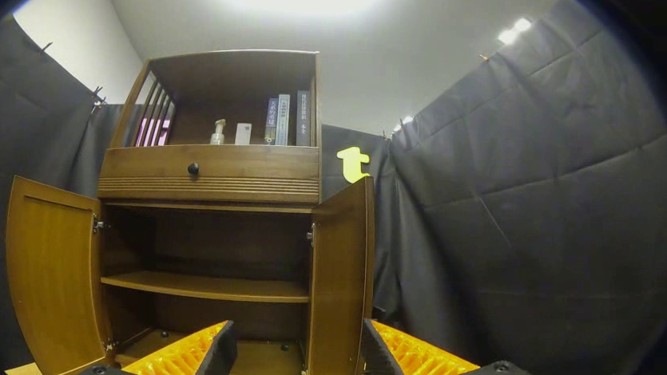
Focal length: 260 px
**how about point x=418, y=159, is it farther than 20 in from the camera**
yep

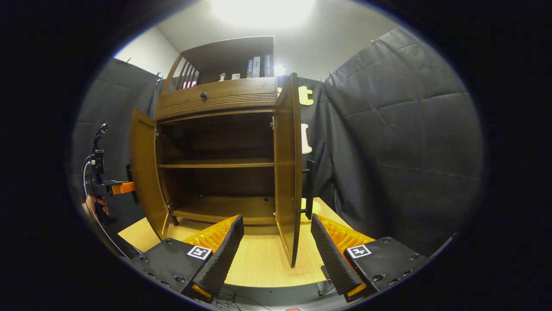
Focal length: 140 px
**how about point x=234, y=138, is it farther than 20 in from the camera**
yep

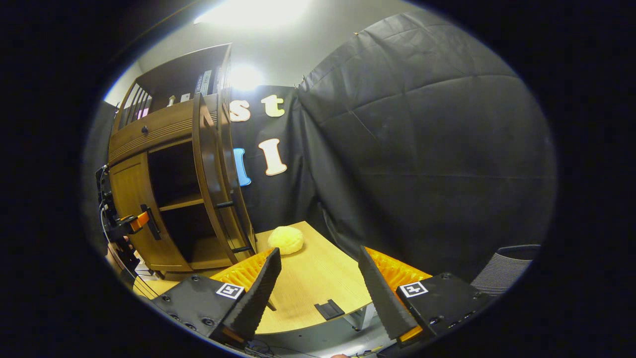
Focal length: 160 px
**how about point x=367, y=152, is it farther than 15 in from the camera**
yep

